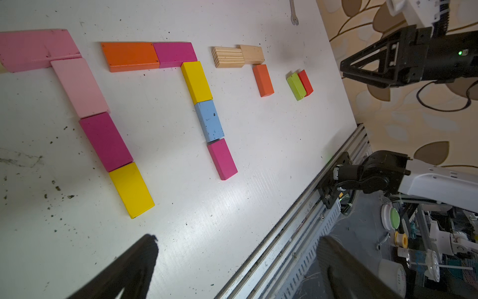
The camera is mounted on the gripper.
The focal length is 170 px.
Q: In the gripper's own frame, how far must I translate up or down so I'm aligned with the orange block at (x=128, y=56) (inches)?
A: Up 3.6in
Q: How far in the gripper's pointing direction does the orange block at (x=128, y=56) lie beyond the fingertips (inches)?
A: 7.1in
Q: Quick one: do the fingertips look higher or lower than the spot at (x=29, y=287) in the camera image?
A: Higher
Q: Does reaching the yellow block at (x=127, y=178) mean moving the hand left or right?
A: Left
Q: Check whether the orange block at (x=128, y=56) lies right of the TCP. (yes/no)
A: No
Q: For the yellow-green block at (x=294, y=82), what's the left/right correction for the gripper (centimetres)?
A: Right 14.0cm
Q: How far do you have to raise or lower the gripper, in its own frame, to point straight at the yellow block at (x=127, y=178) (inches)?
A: Down 1.2in
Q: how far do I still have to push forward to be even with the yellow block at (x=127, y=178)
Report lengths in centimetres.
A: 10.0cm
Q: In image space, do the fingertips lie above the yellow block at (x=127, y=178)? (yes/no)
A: No
